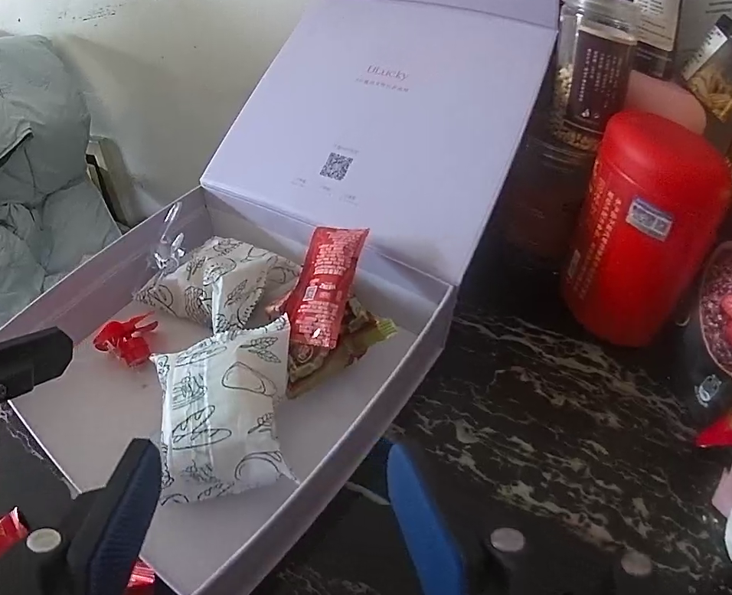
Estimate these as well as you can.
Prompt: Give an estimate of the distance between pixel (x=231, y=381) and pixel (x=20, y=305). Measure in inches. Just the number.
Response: 23.9

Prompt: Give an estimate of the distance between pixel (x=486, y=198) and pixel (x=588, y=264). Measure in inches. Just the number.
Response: 3.8

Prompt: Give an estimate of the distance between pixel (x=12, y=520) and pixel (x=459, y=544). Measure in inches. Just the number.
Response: 10.8

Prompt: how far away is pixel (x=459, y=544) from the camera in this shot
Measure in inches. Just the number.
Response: 2.9

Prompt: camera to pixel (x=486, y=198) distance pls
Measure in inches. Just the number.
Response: 11.3

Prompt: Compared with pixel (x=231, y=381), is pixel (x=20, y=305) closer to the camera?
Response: No.

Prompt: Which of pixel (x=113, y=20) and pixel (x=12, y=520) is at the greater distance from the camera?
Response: pixel (x=113, y=20)

